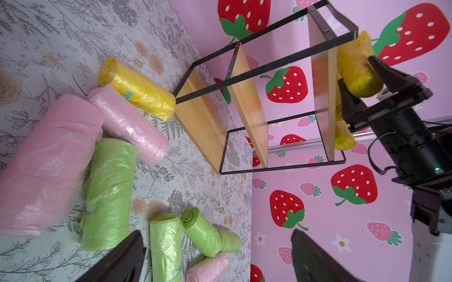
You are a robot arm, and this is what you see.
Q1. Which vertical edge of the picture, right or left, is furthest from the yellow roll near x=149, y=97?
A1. right

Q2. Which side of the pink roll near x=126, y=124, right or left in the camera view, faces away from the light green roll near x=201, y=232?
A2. left

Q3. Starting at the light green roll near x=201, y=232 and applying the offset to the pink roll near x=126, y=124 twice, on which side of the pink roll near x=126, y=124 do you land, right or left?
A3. left

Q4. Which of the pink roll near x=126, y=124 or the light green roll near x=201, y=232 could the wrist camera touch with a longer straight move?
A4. the light green roll

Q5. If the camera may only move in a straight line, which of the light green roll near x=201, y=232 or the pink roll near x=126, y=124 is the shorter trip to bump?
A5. the pink roll

